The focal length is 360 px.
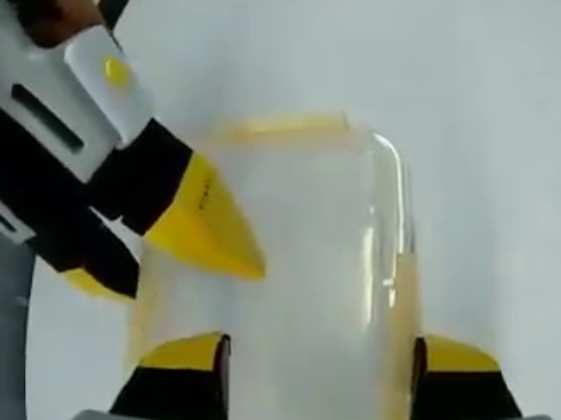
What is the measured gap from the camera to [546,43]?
0.196m

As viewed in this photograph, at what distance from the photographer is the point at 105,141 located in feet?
0.267

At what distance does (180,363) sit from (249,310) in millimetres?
125

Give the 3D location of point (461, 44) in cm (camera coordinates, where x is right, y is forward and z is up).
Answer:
(13.5, 22.0, 12.1)

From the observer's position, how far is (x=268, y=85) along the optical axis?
0.861ft

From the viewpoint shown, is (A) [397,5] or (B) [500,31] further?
(A) [397,5]

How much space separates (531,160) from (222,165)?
20.8 centimetres

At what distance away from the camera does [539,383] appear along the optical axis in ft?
0.459

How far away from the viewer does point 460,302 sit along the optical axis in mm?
172

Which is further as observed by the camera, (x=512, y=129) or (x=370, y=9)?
(x=370, y=9)

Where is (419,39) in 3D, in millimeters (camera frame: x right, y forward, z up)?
(105, 233, 128)

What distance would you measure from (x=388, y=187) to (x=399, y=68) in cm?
9.2

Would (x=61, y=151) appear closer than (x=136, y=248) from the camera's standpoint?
Yes

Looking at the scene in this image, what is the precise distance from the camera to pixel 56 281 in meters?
0.272

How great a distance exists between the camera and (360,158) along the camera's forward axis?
0.716ft

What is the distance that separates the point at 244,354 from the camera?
20.2 cm

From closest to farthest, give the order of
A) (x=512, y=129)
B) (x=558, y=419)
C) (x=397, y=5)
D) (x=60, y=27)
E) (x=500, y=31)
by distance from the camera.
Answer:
1. (x=60, y=27)
2. (x=558, y=419)
3. (x=512, y=129)
4. (x=500, y=31)
5. (x=397, y=5)

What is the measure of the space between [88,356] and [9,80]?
0.240m

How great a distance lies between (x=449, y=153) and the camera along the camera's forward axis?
7.87 inches

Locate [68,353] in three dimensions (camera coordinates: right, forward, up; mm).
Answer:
(-177, 244, -124)

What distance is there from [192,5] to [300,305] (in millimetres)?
333

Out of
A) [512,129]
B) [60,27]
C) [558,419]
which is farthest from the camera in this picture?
[512,129]

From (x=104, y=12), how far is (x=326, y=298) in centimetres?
76.3
